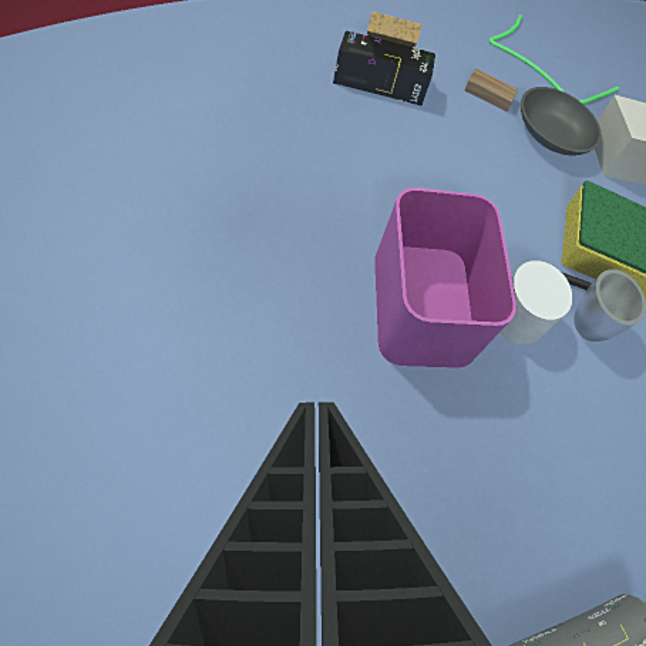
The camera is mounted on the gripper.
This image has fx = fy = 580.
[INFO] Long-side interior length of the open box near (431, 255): 0.092 meters
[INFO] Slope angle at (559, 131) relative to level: 1 deg
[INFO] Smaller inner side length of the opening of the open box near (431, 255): 0.068 meters
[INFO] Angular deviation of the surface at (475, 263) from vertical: 0 deg
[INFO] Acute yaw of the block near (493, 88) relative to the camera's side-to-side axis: 28 deg
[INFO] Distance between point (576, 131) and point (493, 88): 0.094 meters
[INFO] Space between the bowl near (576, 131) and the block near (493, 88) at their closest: 0.009 meters
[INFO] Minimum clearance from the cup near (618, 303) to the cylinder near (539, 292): 0.019 meters
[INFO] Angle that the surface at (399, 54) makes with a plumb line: 90 deg
